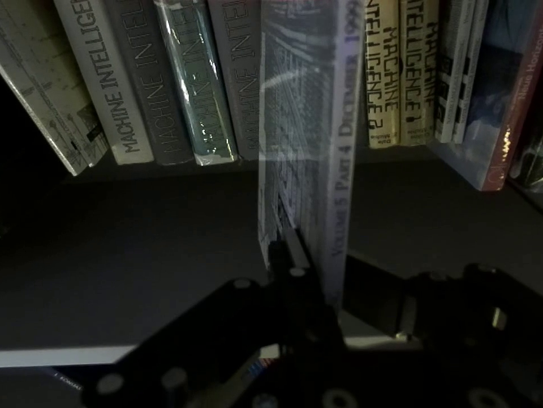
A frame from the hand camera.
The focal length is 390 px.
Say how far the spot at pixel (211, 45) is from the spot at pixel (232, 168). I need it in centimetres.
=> 26.8
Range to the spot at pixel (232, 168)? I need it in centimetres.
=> 57.8
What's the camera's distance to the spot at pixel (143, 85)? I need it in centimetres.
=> 33.7
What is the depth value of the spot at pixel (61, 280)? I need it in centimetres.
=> 39.8
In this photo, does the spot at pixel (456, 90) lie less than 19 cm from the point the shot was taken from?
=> no
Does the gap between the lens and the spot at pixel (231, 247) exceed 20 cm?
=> yes
